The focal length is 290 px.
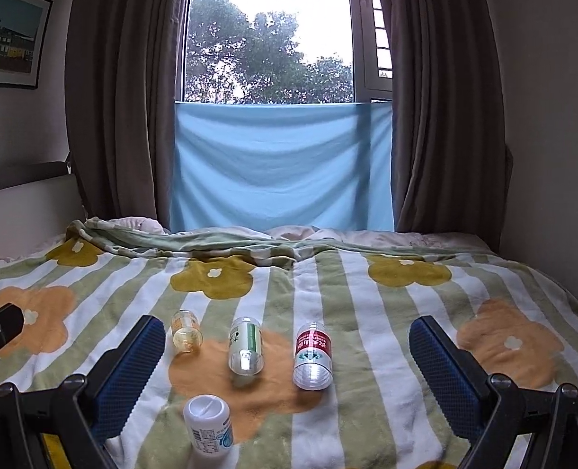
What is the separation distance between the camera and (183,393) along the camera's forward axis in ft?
1.302

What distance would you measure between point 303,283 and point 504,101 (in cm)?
125.5

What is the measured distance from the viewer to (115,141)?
1.056 m

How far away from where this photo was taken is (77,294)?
0.594m

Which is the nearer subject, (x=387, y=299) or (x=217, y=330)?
(x=217, y=330)

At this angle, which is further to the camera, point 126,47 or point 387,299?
point 126,47

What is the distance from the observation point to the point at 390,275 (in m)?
0.723

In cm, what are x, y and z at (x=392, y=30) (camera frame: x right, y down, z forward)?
(47.5, -93.6, 103.2)

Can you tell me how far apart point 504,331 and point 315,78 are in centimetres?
128.7

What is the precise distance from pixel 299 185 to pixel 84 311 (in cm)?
103.9

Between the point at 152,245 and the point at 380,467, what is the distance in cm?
90.2

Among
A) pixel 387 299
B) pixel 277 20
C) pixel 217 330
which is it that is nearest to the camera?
pixel 217 330

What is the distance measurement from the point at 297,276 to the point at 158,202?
30.51 inches

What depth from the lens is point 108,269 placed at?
0.754m

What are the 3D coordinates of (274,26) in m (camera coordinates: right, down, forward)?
(-0.070, -1.034, 1.175)

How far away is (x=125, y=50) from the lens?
93.2 centimetres

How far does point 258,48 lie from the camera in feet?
3.959

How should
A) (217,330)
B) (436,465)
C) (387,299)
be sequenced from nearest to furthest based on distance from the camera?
(436,465) → (217,330) → (387,299)

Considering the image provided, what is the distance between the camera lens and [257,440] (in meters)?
0.319

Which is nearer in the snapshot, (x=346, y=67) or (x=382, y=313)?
(x=382, y=313)

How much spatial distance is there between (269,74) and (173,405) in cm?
135.8

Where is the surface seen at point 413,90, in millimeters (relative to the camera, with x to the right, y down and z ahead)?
(539, -626, 1073)

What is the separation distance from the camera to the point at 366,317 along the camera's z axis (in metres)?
0.600
